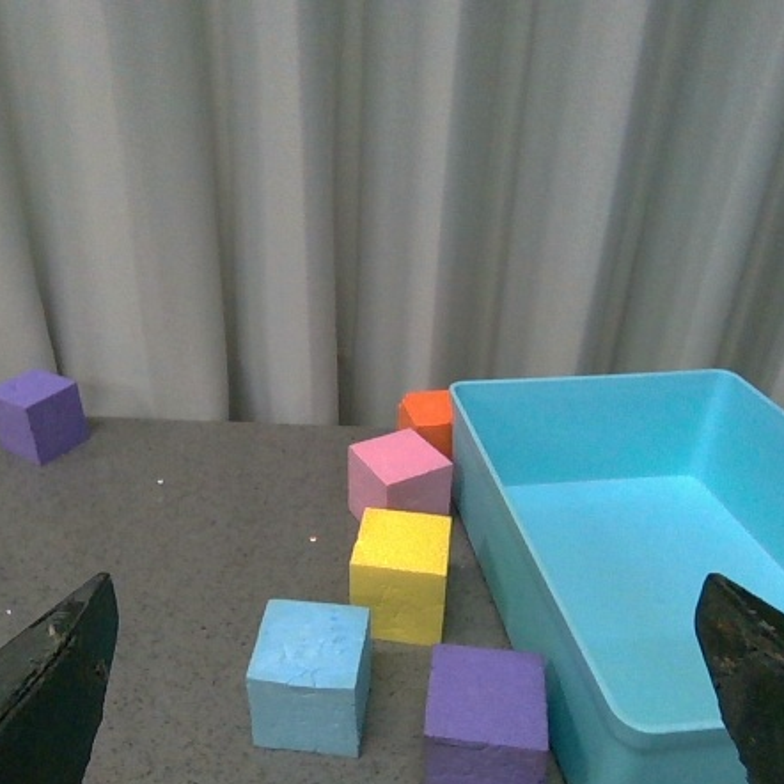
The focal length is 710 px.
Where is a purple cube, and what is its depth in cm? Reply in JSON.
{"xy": [486, 731], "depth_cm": 33.1}
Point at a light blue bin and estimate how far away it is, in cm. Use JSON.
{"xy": [662, 781], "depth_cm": 30.9}
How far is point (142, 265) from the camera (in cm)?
62.8
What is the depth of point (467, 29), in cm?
54.1
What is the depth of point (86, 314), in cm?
68.6
